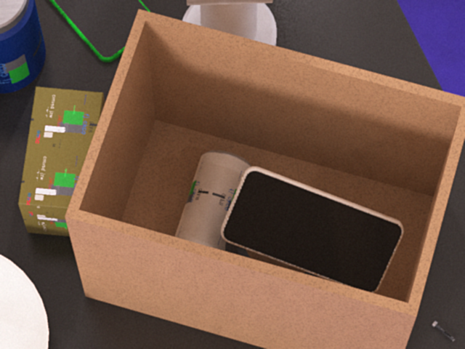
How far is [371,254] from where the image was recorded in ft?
5.04

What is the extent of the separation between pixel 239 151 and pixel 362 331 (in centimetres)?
28.0

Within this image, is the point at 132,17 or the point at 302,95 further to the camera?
the point at 132,17

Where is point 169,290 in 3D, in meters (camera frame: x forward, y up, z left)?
(1.523, -0.103, 0.056)

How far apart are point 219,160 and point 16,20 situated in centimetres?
23.0

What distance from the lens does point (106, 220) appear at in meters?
1.42

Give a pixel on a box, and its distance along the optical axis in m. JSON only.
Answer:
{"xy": [56, 155], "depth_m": 1.589}

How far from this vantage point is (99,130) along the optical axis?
144.6 centimetres

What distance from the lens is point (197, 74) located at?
1.56 metres

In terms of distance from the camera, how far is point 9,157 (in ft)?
5.49

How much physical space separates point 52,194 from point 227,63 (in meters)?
0.21

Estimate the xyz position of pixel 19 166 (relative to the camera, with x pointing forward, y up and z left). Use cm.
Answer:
(167.1, 0.8, 20.7)

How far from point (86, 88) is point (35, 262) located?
7.38 inches

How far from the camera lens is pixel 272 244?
5.030 ft

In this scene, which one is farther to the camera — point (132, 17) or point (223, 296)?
point (132, 17)

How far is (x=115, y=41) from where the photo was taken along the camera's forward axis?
171.1cm

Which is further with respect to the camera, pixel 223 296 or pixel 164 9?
pixel 164 9

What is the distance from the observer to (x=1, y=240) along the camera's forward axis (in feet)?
5.39
